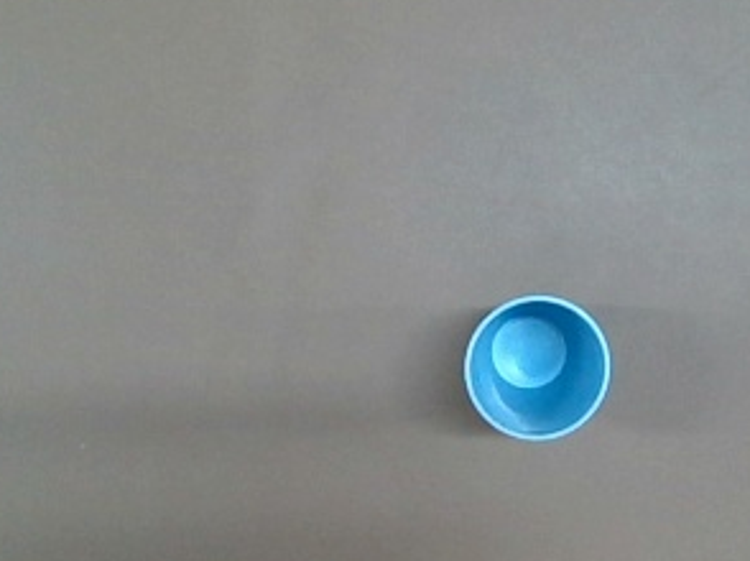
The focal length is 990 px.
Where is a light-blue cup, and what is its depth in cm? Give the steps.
Position in the image: (539, 358)
Edges: (465, 368), (610, 368)
Apparent span = 610 − 465 = 145 px
Physical span ≈ 8.7 cm
Depth = focal length × physical span ÷ apparent span = 990 × 8.7 ÷ 145 = 59.4 cm
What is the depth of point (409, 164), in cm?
62.1
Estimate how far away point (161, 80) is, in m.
0.612
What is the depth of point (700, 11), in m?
0.606
